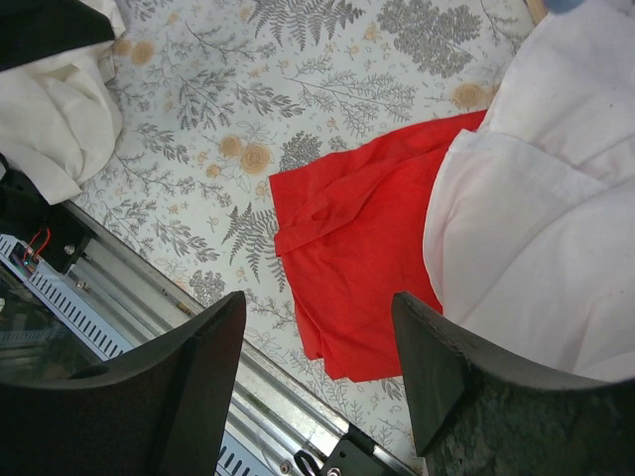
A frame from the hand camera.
How far do the fingertips need to slide left or right to match up with the cream garment at (x=530, y=235)?
A. 179 millimeters to the right
B. 179 millimeters to the left
Answer: A
Q: how far are the fingertips from the red cloth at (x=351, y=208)?
A. 175 millimeters
B. 262 millimeters
Answer: B
Please estimate how far the cream garment at (x=530, y=235) lies ahead of the gripper tips along its pointing axis.
A. 203 millimeters
B. 60 millimeters
C. 90 millimeters
D. 136 millimeters
Answer: D
